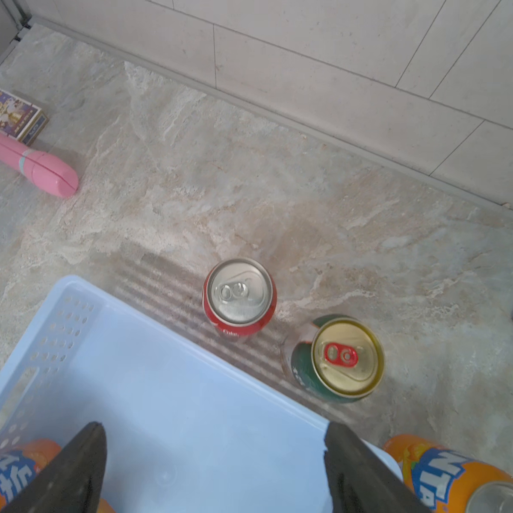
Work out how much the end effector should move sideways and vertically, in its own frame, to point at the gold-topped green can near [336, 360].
9.1 centimetres right; 6.6 centimetres down
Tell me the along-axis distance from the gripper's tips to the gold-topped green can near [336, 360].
10.6 centimetres
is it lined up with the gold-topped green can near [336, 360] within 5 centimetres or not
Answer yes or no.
no
